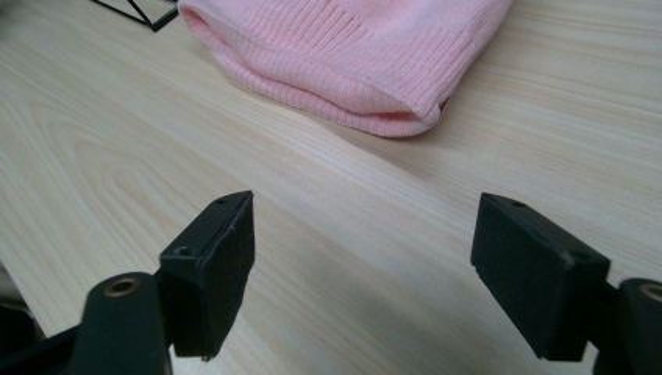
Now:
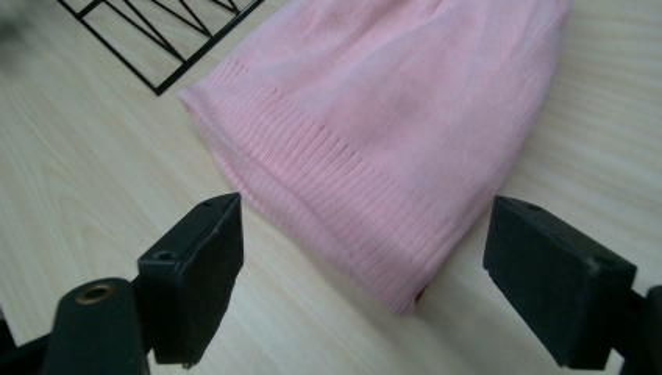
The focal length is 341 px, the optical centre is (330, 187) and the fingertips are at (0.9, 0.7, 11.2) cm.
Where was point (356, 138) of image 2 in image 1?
[362, 10]
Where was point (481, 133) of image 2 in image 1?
out of view
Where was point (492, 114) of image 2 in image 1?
out of view
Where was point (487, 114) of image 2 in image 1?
out of view
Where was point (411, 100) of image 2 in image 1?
out of view
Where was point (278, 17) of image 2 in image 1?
out of view
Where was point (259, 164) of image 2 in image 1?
[267, 44]
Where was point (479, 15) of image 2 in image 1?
out of view
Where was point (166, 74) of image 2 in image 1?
[159, 14]
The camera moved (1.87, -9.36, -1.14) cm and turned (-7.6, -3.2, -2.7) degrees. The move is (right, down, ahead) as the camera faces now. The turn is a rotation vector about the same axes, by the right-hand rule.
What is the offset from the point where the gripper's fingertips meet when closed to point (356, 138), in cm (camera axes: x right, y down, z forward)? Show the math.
In image 1: (362, 10)
Lens distortion: small
Corrected for the turn = (362, 10) rotated by (7.6, 3.2, 2.7) degrees = (395, -51)
Shift in y = -51 − 138 = -189 px
Pixels from centre = -51 − 187 = -238 px
Depth = (focal length × move down − pixels from centre × move ahead) / shift = (341 × (-9.36) − (-238) × (-1.14)) / (-189) = (-3191.76 − 271.32) / (-189) = -3463.08 / (-189) = 18.3 cm
Right of the camera = (x − centre x) × depth / focal length = (356 − 330) × 18.3 / 341 = 1.4 cm
Down from the camera = (y − centre y) × depth / focal length = (138 − 187) × 18.3 / 341 = -2.6 cm
Offset = (right, down, depth) − fingertips = (1.4, -2.6, 18.3) − (0.9, 0.7, 11.2) = (0.5, -3.3, 7.1) cm
Between the fingers? no
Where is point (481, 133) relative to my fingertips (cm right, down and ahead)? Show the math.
In image 1: out of view, so can't triangulate
Depth by eye ≈ 16.4 cm
Right of the camera = (x − centre x) × depth / focal length = (481 − 330) × 16.4 / 341 = 7.3 cm
Down from the camera = (y − centre y) × depth / focal length = (133 − 187) × 16.4 / 341 = -2.6 cm
Offset = (right, down, depth) − fingertips = (7.3, -2.6, 16.4) − (0.9, 0.7, 11.2) = (6.4, -3.3, 5.2) cm
Between the fingers? no
